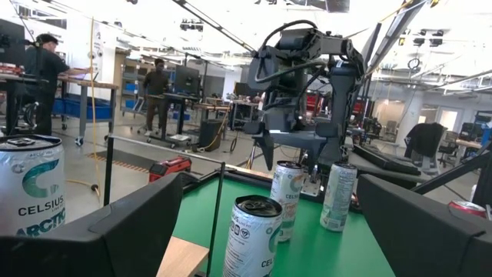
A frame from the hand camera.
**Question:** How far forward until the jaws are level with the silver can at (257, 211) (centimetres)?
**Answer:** About 12.7 centimetres.

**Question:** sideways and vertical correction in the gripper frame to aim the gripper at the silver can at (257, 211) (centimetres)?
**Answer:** Left by 0.1 centimetres, down by 10.5 centimetres.

